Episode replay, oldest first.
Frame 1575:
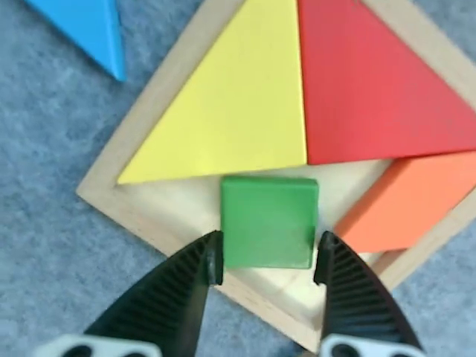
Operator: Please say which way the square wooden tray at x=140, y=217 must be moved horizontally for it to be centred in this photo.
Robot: right
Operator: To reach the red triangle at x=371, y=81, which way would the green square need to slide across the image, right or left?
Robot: right
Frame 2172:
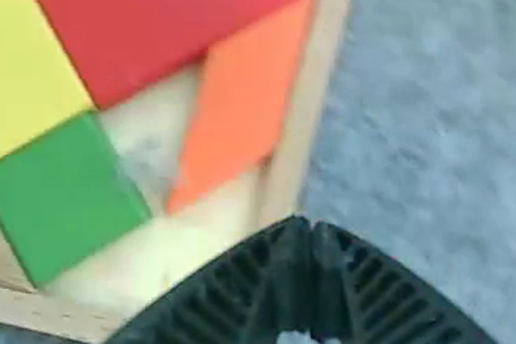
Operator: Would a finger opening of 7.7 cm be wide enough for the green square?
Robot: yes
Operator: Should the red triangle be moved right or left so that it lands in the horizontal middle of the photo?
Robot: right
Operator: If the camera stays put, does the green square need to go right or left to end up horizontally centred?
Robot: right
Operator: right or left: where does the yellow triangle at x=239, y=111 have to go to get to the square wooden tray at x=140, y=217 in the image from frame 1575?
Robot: left
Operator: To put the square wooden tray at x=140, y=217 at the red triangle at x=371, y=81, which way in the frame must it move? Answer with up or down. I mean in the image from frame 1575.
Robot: up
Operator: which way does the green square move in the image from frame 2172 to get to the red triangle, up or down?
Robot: up
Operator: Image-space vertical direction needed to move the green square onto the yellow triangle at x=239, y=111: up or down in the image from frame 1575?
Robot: up
